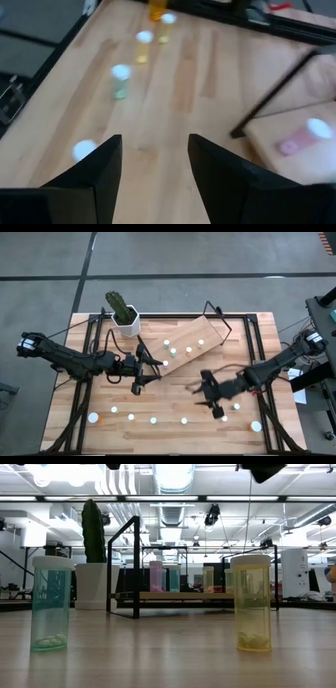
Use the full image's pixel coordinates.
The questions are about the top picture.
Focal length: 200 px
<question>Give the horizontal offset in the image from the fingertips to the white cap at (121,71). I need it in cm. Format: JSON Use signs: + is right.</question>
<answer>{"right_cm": -4.0}</answer>
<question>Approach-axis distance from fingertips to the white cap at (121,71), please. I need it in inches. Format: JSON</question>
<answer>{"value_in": 8.5}</answer>
